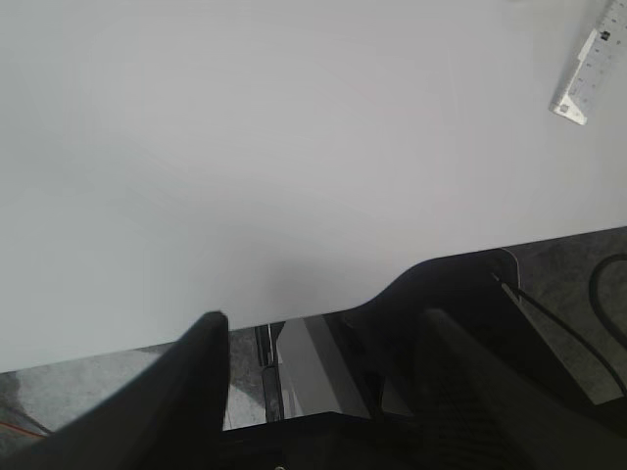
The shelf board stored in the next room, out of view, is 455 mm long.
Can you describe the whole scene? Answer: The camera looks down at a mostly bare, pale surface, with a light-coloured strip with dark markings near the top right corner. Dark, blurry gripper fingers reach in from the bottom. Below the edge of the surface there is a grey speckled floor, a black object and some dark cables.
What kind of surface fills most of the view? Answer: A plain white tabletop
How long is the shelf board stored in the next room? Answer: 455 mm
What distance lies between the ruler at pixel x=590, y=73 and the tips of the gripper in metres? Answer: 0.307 m.
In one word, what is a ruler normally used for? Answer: Measuring
